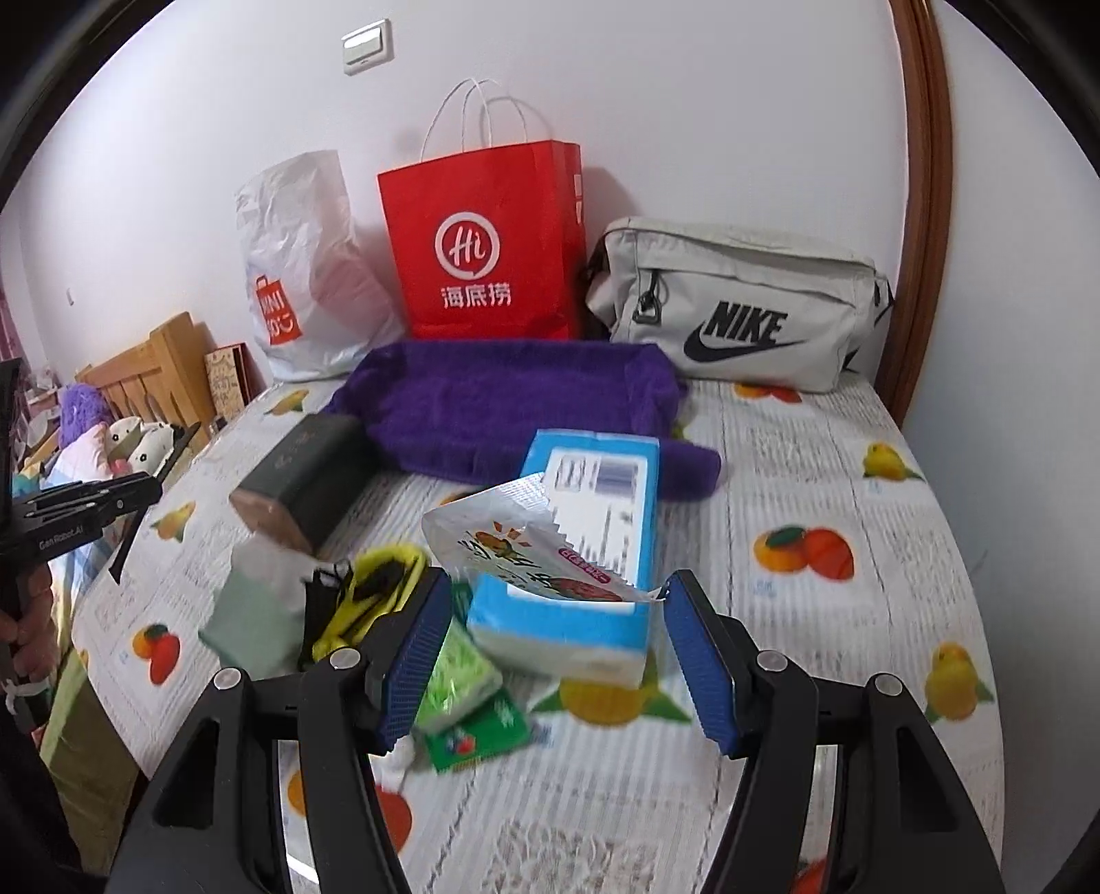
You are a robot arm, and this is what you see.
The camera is 0.23m above the work surface.
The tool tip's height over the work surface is 0.12m.
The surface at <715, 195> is 0.21m above the work surface.
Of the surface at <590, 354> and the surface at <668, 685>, the surface at <590, 354> is higher.
